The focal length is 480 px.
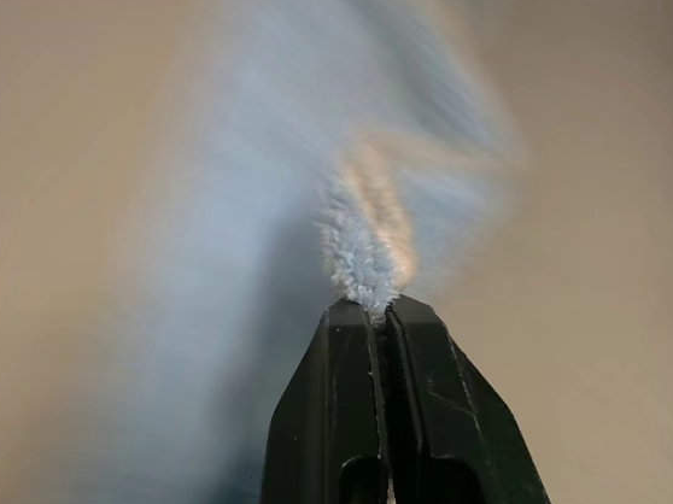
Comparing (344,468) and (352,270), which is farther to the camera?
(352,270)

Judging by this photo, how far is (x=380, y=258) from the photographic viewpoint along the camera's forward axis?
0.304ft

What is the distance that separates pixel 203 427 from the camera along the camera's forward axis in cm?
11.7

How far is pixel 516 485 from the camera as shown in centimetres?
5.6

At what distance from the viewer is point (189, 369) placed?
0.412 ft

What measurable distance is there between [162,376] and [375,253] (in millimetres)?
71

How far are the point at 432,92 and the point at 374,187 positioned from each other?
0.082m

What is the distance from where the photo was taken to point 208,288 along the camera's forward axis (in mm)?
138

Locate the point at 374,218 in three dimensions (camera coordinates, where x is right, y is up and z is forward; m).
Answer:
(0.008, 0.007, 0.098)

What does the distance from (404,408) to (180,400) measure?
0.250 ft

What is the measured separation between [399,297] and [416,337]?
0.050 ft

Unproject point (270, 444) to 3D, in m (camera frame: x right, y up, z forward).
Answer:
(-0.009, -0.026, 0.062)

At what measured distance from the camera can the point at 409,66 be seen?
18.1 cm

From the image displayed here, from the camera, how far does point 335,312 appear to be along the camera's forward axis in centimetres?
8.3

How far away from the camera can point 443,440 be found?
0.060 m

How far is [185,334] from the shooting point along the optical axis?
13.1cm

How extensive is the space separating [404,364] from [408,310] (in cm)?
1.5

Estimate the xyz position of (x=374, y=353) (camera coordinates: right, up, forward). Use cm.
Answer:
(0.6, -1.6, 7.3)

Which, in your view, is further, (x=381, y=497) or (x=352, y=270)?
(x=352, y=270)
